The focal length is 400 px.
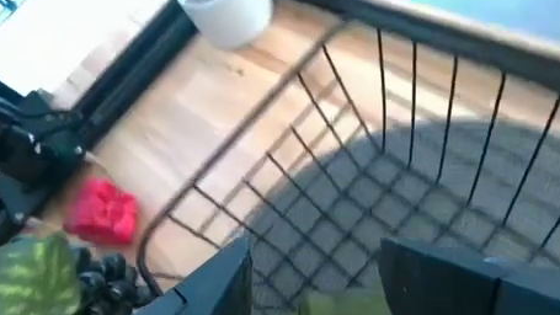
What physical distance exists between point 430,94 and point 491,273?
334mm

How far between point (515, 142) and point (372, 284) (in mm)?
163

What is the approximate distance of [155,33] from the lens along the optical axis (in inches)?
22.55

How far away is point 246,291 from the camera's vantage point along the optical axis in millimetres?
88

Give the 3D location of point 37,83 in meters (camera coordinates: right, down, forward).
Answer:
(-0.404, -0.124, 0.666)

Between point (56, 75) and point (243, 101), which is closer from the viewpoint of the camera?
point (243, 101)

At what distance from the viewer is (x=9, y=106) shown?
0.48m

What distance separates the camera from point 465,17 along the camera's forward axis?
386 mm

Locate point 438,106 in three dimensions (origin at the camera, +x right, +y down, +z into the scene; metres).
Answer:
(0.143, -0.046, 0.363)

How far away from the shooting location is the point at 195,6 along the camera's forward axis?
0.47 meters

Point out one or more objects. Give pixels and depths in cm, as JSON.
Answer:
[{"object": "basket floor", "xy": [435, 97], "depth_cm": 36.9}]

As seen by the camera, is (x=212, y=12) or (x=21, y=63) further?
(x=21, y=63)

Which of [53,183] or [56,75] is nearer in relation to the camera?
[53,183]

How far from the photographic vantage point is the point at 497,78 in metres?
0.35

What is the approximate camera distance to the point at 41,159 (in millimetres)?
490

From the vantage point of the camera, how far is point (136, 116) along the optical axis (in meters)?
0.52

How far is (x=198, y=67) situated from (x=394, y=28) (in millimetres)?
245

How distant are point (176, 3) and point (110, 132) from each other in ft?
0.69
